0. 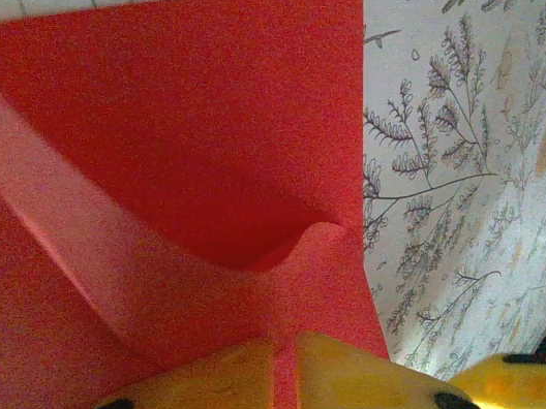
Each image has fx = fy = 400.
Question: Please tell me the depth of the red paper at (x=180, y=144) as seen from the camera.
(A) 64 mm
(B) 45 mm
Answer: A

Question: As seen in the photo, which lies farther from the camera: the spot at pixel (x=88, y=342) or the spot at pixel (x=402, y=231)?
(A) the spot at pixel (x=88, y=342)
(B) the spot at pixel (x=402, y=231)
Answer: B

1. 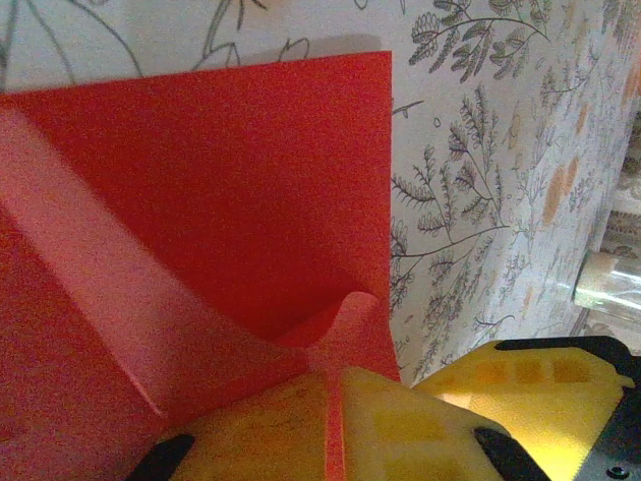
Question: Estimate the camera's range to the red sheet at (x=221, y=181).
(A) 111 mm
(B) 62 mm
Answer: B

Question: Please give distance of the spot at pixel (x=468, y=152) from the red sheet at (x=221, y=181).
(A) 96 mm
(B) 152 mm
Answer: A

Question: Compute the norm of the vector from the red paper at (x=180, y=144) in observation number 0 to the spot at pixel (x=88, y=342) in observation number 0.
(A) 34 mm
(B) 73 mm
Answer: A

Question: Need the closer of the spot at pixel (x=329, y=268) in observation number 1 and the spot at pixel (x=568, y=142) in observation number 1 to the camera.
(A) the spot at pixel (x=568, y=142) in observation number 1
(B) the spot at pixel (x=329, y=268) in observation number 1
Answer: B

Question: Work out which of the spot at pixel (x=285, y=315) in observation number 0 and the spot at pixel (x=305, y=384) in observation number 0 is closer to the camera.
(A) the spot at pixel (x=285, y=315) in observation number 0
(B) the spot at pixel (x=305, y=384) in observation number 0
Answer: B

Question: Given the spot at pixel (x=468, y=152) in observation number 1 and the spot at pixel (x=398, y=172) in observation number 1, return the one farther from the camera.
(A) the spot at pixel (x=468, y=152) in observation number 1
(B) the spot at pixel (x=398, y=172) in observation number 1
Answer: A

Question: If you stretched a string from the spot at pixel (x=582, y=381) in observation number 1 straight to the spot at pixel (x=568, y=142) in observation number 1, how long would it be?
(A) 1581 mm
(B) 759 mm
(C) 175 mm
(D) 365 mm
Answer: C

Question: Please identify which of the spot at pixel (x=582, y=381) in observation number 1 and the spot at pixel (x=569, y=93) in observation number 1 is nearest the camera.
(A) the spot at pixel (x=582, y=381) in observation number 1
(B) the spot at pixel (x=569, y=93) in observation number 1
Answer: A

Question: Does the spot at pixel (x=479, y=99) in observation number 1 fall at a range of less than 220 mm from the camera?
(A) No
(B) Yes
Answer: B

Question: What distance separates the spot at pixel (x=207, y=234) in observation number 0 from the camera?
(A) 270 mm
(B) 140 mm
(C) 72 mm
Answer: C

